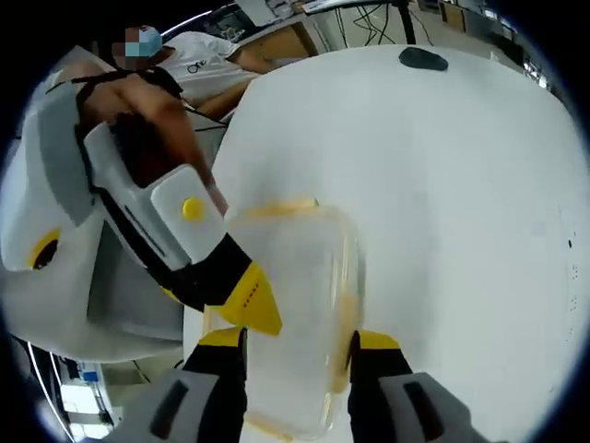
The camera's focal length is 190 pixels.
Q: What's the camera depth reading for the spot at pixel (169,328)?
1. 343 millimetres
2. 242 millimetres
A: 2. 242 millimetres
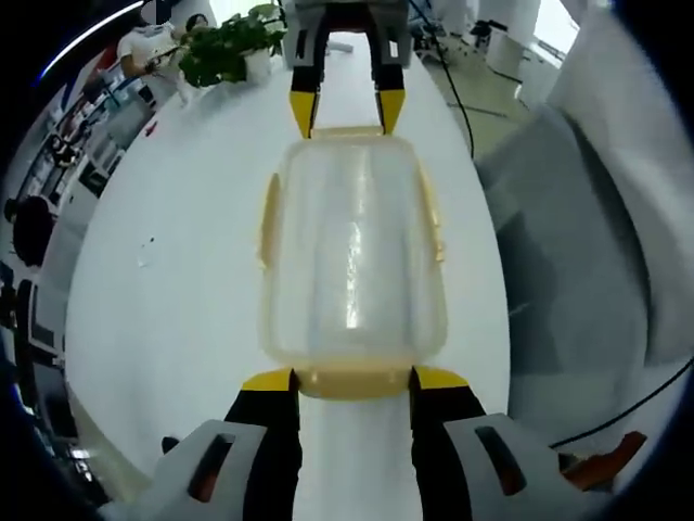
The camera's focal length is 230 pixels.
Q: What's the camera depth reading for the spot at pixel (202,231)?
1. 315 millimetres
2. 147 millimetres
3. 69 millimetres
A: 1. 315 millimetres
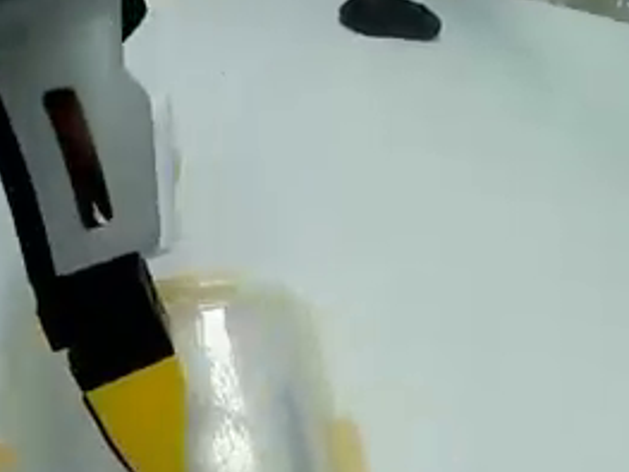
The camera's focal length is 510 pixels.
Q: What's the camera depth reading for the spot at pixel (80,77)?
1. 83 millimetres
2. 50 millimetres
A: 1. 83 millimetres
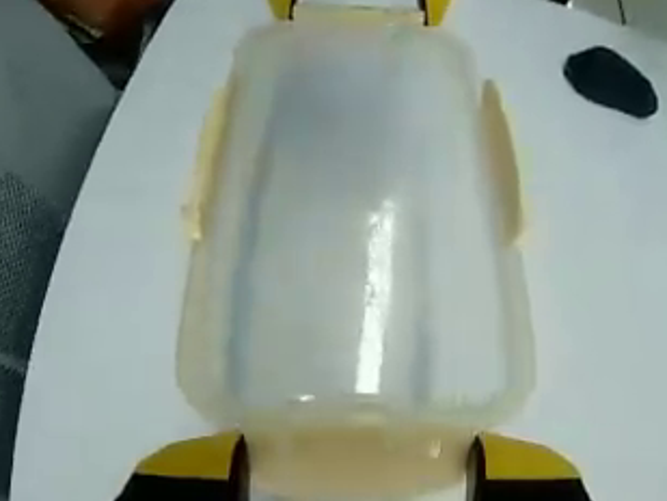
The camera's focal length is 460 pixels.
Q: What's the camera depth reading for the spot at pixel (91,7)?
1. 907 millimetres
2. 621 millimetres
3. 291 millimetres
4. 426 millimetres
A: 4. 426 millimetres
